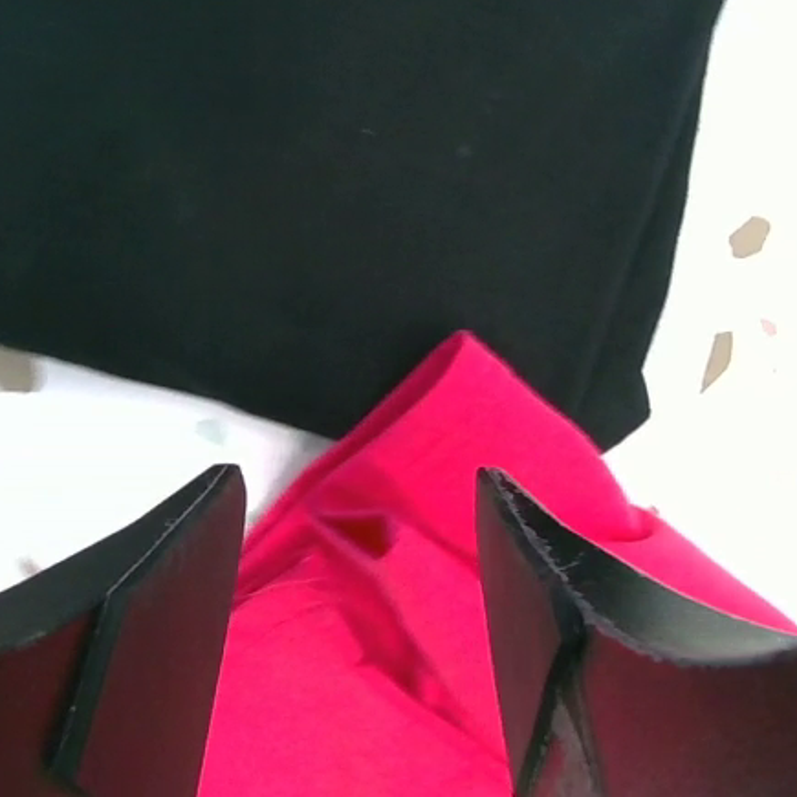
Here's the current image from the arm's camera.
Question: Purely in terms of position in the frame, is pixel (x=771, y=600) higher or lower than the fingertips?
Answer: lower

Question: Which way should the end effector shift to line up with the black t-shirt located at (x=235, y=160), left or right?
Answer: left

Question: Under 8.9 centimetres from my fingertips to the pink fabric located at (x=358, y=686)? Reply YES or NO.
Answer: NO

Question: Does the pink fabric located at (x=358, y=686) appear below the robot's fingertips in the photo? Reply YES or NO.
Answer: YES

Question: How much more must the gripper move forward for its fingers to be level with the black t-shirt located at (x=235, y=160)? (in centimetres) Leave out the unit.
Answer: 9.7

